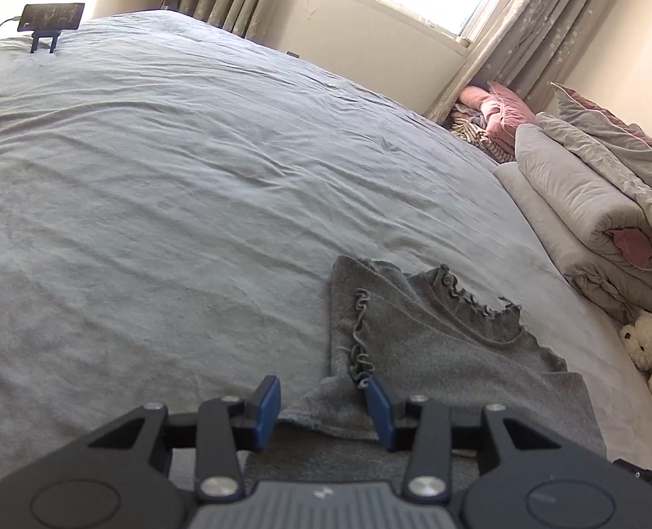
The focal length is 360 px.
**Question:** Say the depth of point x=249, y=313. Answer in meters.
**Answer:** It's roughly 0.231 m from the lens.

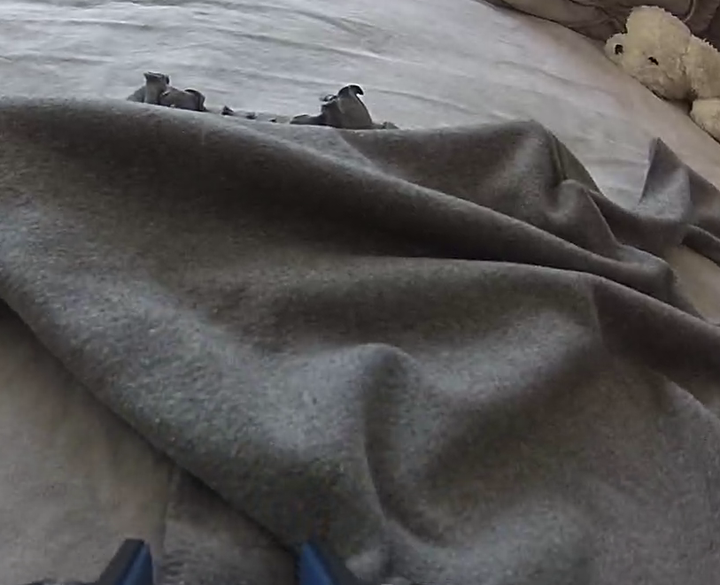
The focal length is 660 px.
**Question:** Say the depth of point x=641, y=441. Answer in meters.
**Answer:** It's roughly 0.248 m from the lens.

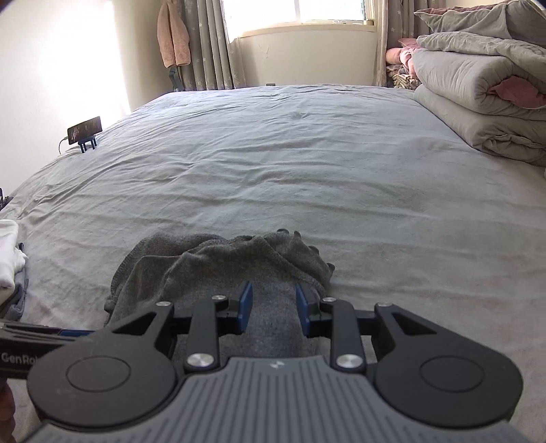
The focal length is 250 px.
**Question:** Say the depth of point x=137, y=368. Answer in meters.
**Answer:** It's roughly 0.049 m from the lens.

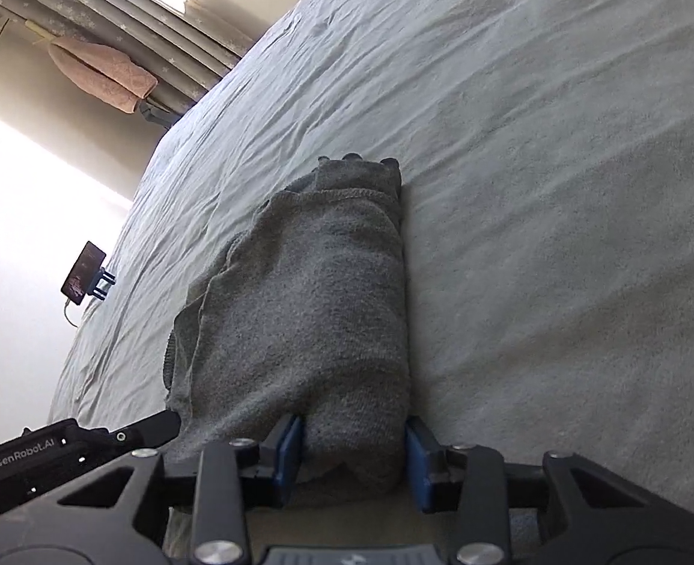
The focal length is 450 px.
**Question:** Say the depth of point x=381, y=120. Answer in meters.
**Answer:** It's roughly 0.327 m from the lens.

